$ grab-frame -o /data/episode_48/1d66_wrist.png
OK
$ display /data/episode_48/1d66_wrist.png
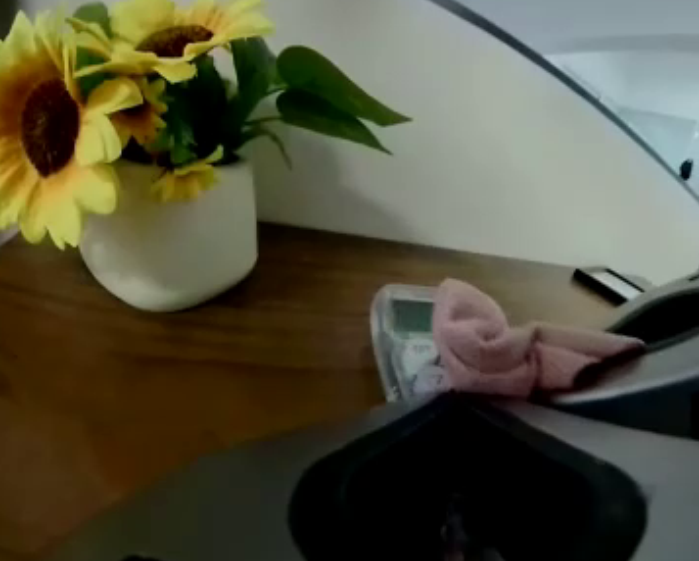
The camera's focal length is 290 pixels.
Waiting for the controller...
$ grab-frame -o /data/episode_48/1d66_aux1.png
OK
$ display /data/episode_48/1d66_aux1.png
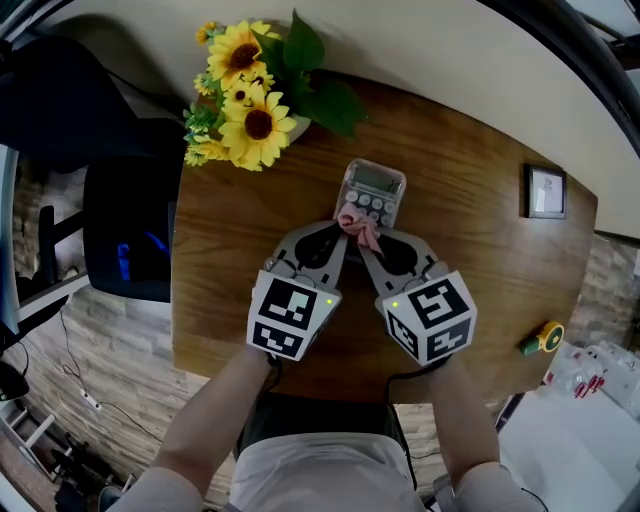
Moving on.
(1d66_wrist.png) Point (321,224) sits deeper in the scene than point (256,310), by 12.6 cm.
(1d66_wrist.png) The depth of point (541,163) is 31.8 cm.
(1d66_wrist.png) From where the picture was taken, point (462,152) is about 30.0 cm away.
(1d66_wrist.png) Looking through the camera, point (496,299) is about 26.6 cm away.
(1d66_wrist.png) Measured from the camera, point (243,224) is 19.2 cm away.
